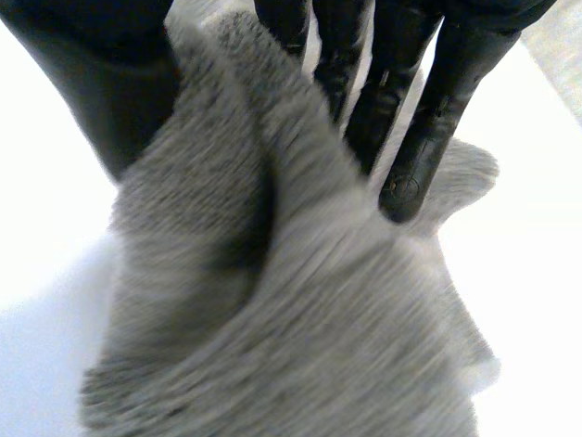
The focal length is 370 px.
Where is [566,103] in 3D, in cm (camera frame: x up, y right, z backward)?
(18.1, 43.4, -57.4)

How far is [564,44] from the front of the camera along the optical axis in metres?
0.560

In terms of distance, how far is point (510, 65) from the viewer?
51.8 cm

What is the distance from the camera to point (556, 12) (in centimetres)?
55.9

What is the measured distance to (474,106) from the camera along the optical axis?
40.6 cm

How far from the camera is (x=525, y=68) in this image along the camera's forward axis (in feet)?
1.793

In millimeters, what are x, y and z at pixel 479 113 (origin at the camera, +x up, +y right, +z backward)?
(117, 210, -405)

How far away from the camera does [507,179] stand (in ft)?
1.259

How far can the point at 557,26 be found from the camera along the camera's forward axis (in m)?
0.562

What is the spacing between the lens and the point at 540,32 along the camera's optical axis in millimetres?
579

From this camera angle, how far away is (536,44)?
1.922ft
